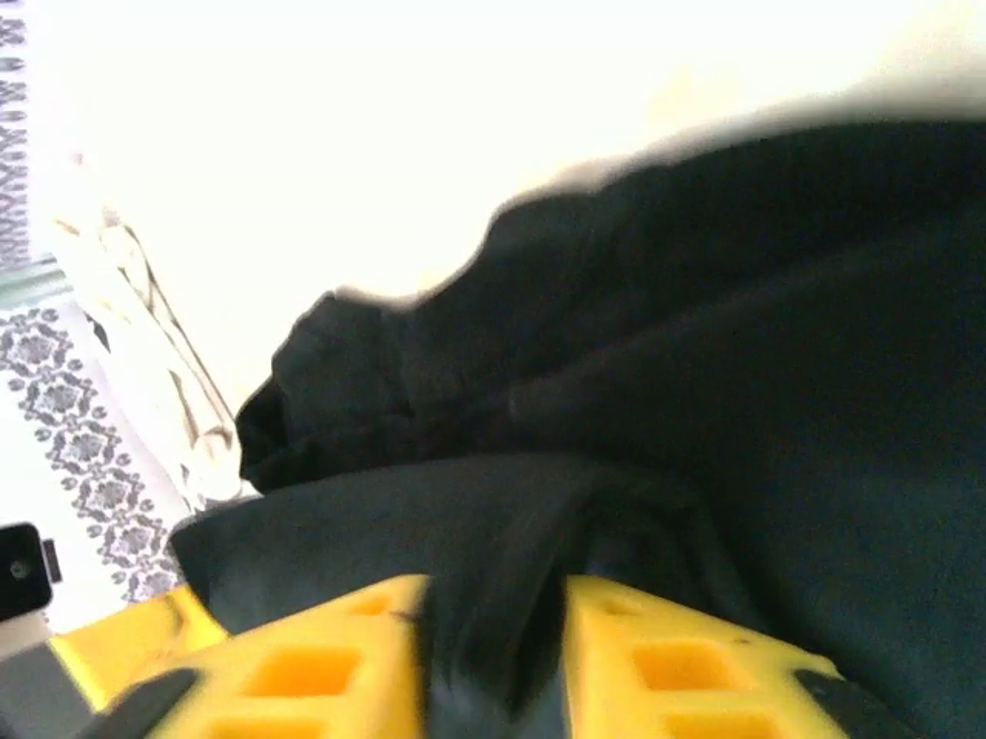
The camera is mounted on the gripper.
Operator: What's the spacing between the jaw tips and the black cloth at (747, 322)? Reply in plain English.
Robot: Straight-line range from the fingertips to the black cloth at (747, 322): 63 mm.
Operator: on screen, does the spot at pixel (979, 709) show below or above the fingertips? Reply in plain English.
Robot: The spot at pixel (979, 709) appears below the fingertips in the image.
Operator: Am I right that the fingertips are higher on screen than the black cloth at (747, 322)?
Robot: No.
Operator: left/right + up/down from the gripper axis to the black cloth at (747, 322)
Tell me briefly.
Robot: It's 44 mm right and 35 mm up.
